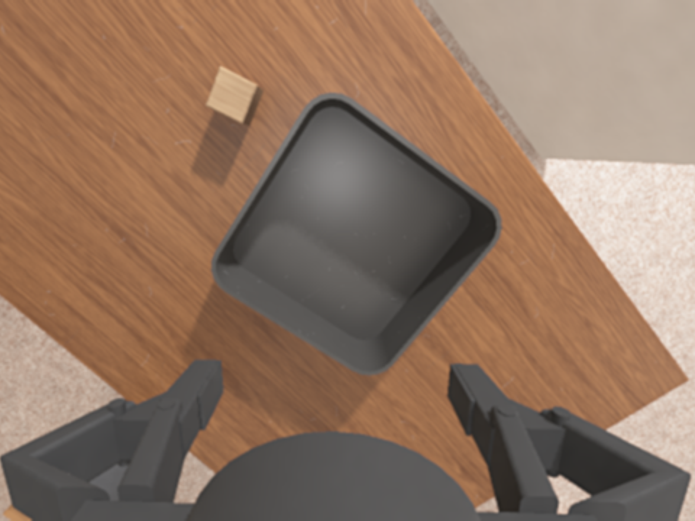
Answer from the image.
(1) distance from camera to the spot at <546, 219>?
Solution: 37.8 cm
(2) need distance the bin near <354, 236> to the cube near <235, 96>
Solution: 16.6 cm
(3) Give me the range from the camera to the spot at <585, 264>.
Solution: 39.3 cm
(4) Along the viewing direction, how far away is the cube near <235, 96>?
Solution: 30.1 cm
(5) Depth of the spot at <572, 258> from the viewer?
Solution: 39.1 cm
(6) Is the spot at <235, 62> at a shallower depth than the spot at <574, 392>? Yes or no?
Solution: yes
